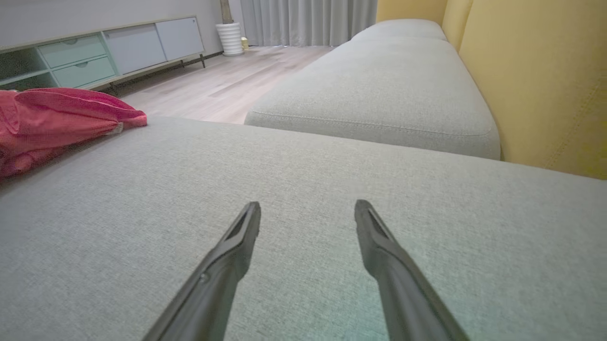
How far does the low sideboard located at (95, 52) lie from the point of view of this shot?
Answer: The camera is 167 centimeters from the low sideboard located at (95, 52).
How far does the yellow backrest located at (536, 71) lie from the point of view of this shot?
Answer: The camera is 39 centimeters from the yellow backrest located at (536, 71).
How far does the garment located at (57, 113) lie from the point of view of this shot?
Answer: The camera is 32 centimeters from the garment located at (57, 113).
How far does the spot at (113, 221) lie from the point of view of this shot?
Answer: The camera is 21 centimeters from the spot at (113, 221).
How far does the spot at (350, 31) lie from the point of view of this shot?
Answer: The camera is 320 centimeters from the spot at (350, 31).
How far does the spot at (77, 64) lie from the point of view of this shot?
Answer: The camera is 158 centimeters from the spot at (77, 64).
